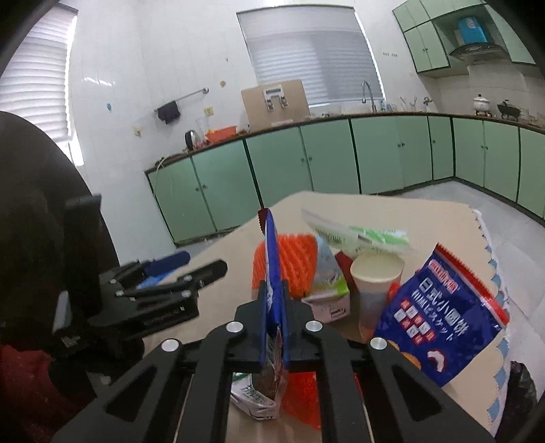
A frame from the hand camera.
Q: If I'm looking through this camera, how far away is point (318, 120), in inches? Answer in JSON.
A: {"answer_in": 57}
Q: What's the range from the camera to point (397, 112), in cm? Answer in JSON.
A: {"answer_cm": 140}
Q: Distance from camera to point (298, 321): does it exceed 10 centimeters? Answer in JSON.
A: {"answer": false}
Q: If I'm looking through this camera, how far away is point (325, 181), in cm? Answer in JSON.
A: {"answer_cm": 166}
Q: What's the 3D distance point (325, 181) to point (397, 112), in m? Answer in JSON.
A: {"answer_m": 0.98}
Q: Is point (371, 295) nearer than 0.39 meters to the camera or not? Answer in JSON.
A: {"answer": true}
